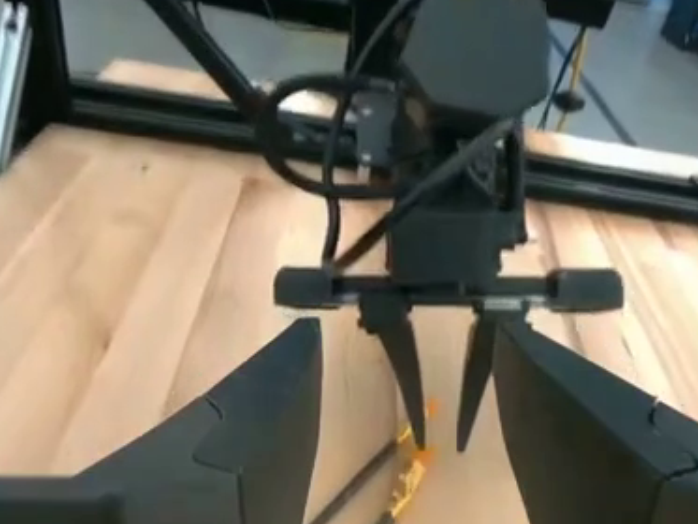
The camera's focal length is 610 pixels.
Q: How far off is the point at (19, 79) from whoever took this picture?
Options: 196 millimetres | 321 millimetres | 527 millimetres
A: 527 millimetres
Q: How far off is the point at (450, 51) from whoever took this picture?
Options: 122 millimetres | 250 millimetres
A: 250 millimetres
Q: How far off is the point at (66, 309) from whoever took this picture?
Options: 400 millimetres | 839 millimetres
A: 400 millimetres
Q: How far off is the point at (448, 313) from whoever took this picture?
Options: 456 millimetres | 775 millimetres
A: 456 millimetres
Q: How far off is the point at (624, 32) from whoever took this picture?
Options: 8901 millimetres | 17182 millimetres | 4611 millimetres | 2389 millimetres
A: 4611 millimetres
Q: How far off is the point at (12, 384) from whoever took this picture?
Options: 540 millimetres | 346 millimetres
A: 346 millimetres
